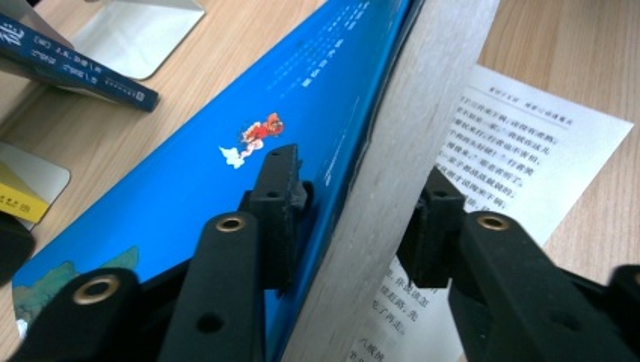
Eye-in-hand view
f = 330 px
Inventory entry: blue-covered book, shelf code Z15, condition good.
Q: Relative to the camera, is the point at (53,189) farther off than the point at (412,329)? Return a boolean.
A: true
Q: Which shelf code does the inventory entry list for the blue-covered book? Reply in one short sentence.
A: The shelf code listed is Z15.
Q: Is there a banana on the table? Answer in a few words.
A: No, there isn't one.
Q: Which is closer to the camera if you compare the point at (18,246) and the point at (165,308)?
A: the point at (165,308)
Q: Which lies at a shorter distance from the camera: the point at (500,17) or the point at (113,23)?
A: the point at (500,17)
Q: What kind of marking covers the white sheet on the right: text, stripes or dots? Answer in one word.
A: Text
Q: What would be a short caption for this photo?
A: Robot gripper holding a blue book
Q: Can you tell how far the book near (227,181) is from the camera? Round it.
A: about 17 cm
